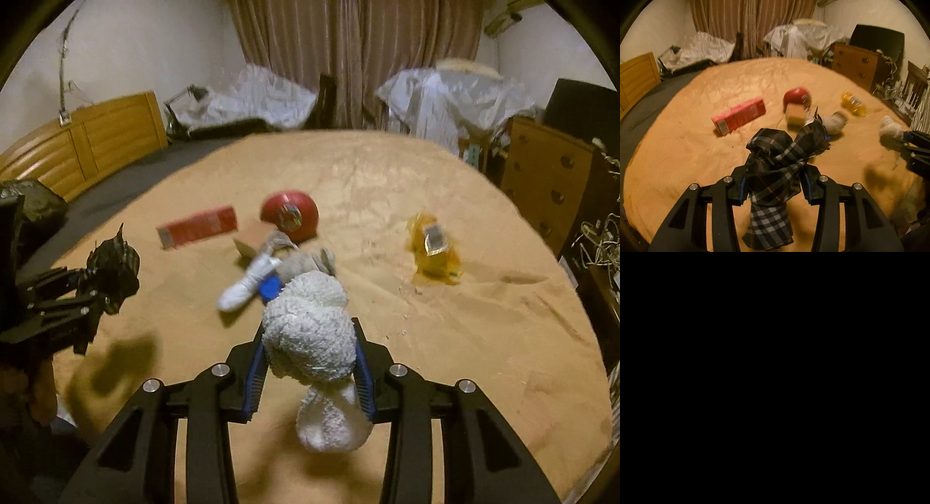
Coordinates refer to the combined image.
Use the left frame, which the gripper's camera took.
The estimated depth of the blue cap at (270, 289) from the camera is 230 millimeters.
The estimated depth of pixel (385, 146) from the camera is 823 millimeters.
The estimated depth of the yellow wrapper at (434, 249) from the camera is 240 millimeters.
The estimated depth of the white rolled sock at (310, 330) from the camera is 86 millimeters.
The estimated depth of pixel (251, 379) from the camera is 75 millimeters.
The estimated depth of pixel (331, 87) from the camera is 1807 millimeters.
